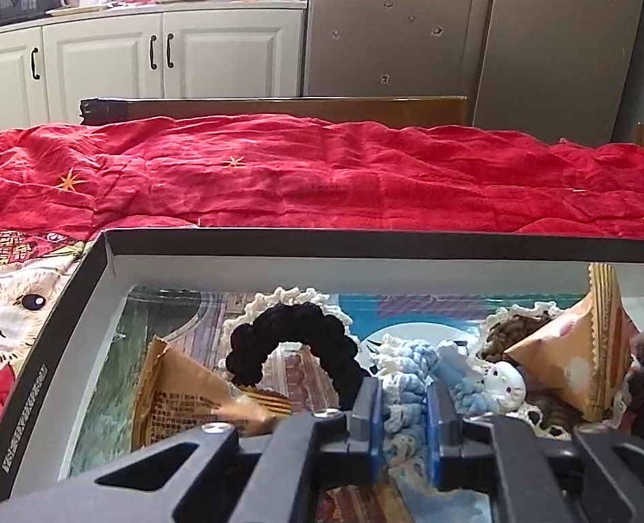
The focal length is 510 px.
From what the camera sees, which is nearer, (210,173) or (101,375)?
(101,375)

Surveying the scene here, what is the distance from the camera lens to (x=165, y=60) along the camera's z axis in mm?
1510

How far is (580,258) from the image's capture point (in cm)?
25.1

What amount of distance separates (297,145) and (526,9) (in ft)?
3.44

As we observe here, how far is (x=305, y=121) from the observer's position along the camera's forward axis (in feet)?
1.46

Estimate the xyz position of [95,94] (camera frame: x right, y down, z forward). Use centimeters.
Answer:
(-78.8, -55.8, 154.6)

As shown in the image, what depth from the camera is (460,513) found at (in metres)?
0.15

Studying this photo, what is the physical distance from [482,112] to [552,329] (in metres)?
1.23

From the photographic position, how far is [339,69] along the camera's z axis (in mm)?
1220

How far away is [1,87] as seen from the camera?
1.49 metres

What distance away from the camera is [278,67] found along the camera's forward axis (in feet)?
5.05

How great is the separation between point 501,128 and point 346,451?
1.36m

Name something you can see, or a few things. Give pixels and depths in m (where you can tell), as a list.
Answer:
- shallow black box (382,245): 0.246 m
- red bear-print tablecloth (273,170): 0.368 m
- black scrunchie (294,332): 0.185 m
- light blue crocheted scrunchie (410,375)

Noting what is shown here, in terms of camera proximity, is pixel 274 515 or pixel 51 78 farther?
pixel 51 78

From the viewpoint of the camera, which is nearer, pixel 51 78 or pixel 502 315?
pixel 502 315

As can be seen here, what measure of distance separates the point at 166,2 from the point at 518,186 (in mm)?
1516

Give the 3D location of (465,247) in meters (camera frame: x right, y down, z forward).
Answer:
(0.071, -0.007, 0.248)

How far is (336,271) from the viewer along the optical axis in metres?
0.25
